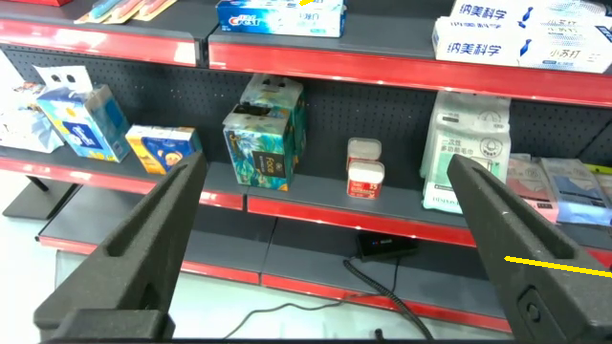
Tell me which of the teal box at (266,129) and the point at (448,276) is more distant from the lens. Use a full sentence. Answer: Looking at the teal box at (266,129) and the point at (448,276), the one further back is the point at (448,276).
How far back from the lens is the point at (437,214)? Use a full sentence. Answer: From where the picture was taken, the point at (437,214) is about 28.0 inches away.
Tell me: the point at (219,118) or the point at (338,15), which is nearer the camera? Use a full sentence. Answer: Of the point at (219,118) and the point at (338,15), nearest the camera position is the point at (338,15).
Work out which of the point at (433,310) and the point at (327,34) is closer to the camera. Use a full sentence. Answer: Between the point at (327,34) and the point at (433,310), the nearer to the camera turns out to be the point at (327,34).
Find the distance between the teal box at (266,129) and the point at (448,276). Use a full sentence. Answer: The 3D distance between the teal box at (266,129) and the point at (448,276) comes to 29.4 inches.
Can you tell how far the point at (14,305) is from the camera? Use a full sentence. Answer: As far as I can tell, the point at (14,305) is 38.0 inches from the camera.
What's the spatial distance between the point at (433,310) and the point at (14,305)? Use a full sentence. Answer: Going straight from the point at (433,310) to the point at (14,305) covers 50.8 inches.
